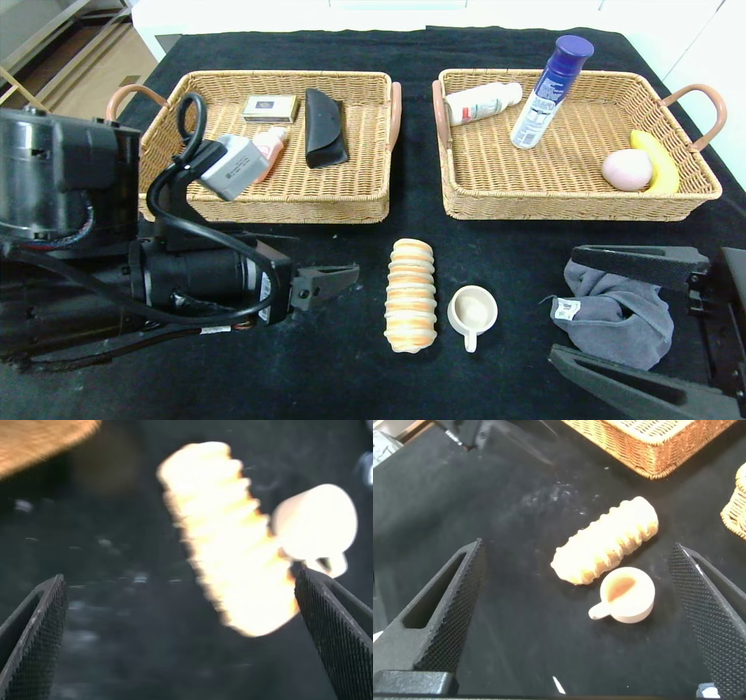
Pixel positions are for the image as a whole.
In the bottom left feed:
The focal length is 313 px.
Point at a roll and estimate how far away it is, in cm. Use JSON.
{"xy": [229, 535], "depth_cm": 21.7}
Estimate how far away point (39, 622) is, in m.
0.09
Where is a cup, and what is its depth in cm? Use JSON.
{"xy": [317, 516], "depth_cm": 24.2}
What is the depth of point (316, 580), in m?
0.11
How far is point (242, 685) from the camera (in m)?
0.25
